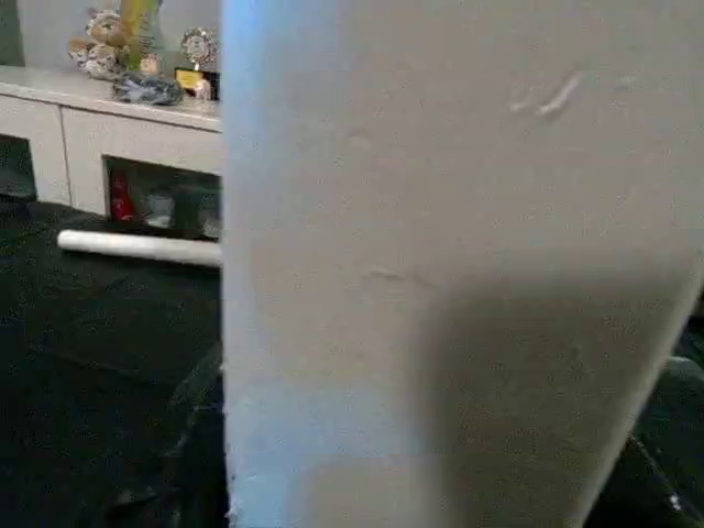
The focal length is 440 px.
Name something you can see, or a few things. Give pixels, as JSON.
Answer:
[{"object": "white plastic ribbed table", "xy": [463, 276]}]

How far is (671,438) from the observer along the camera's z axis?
324 millimetres
